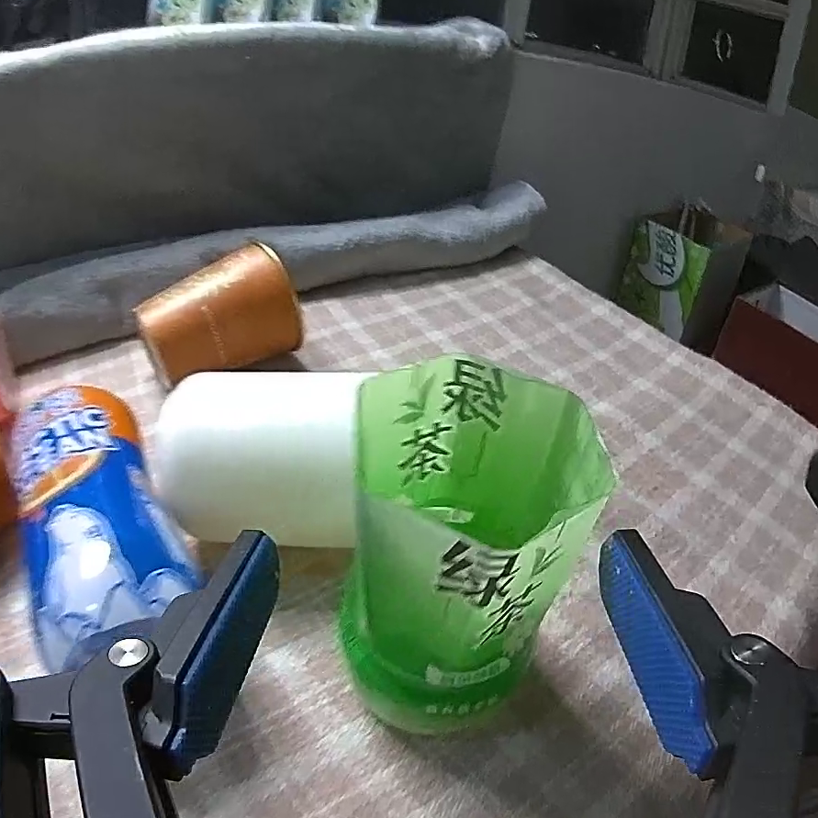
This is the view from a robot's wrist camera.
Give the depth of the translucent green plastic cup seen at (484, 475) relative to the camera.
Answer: 15.9 cm.
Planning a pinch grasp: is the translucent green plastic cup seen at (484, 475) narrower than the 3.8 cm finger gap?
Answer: No.
